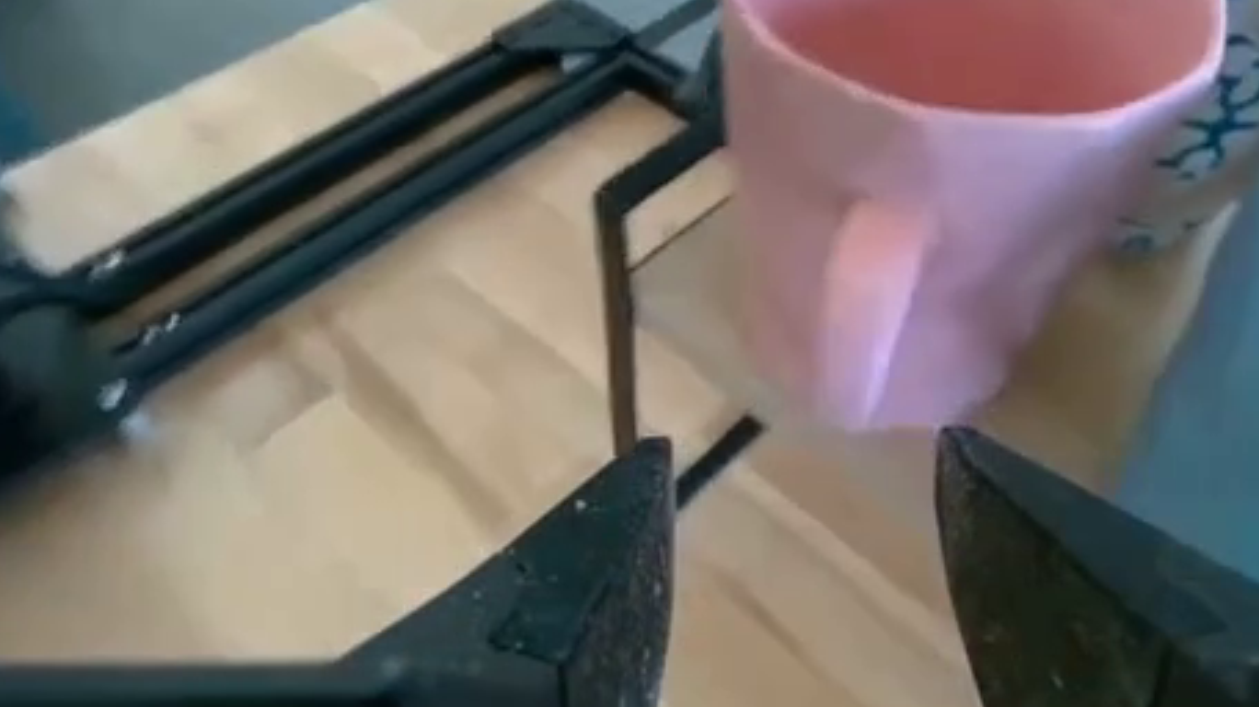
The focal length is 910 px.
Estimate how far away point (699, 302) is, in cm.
23.4
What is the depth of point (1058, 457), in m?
0.206
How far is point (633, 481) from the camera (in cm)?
9.0
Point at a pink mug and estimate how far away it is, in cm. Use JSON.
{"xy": [976, 142], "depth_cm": 13.7}
